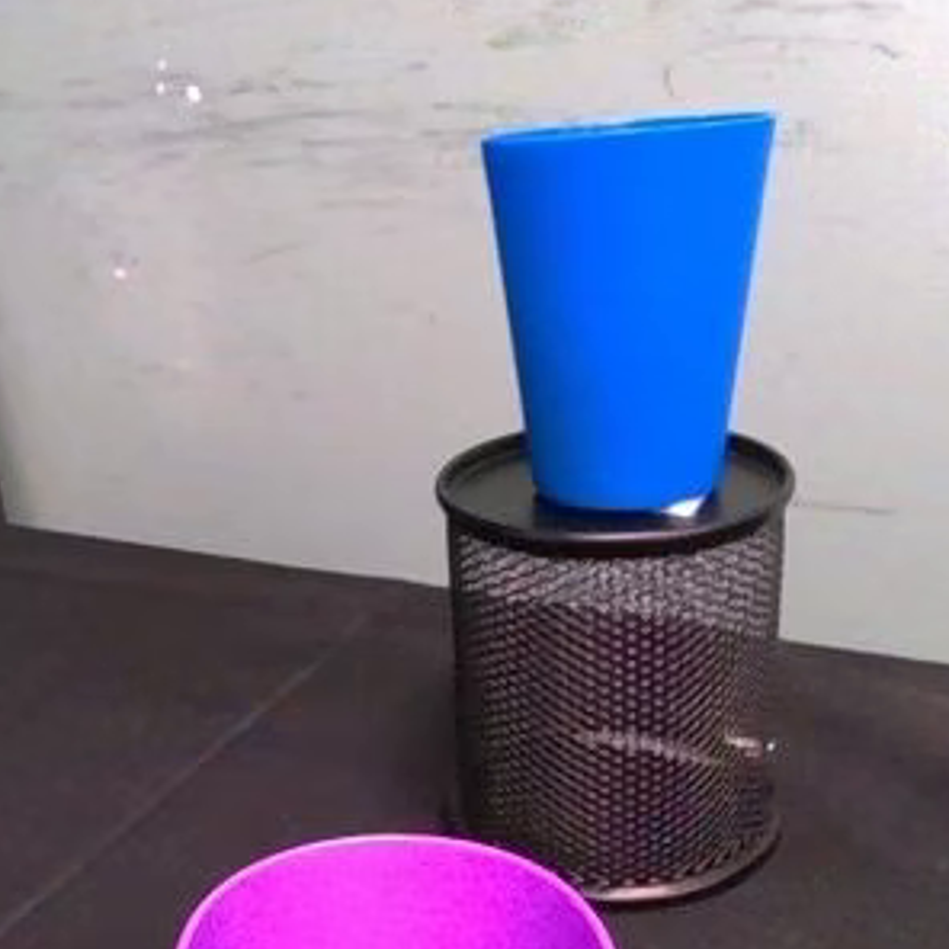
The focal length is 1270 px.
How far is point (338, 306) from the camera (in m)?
0.791
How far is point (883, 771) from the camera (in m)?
0.346
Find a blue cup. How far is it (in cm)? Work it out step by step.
Location: (626, 222)
Opposite edges: (627, 124), (660, 508)
Apparent size = sqrt((660 - 627)^2 + (508 - 124)^2) = 385 px
Actual size ≈ 8.3 cm
Depth = focal length * actual size / apparent size = 1270 * 8.3 / 385 = 27.4 cm
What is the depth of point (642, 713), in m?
0.286
